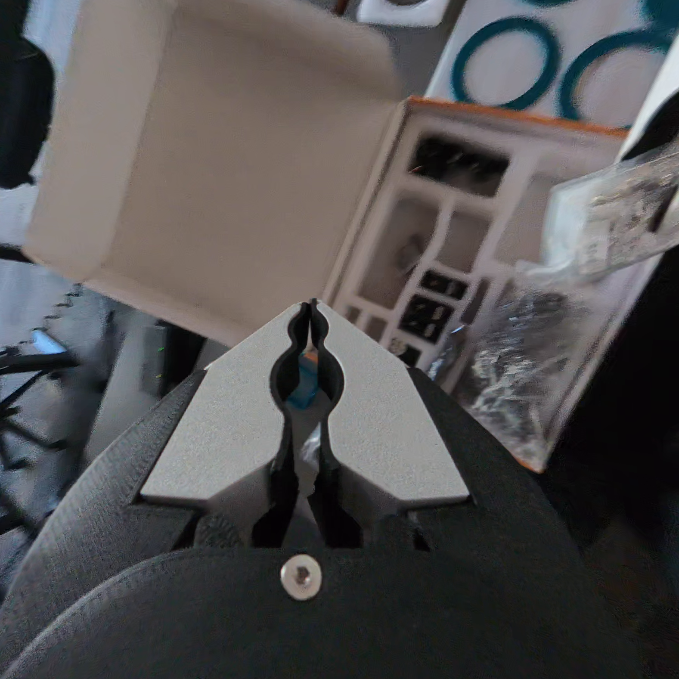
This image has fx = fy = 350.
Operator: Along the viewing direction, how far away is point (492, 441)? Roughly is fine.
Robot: 3 inches
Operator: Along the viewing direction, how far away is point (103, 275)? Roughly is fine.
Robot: 16 inches
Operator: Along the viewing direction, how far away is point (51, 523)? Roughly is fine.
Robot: 2 inches
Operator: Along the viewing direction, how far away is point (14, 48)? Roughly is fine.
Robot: 33 inches
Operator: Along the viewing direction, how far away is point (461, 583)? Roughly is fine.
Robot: 2 inches
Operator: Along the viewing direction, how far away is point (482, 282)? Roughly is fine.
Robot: 16 inches
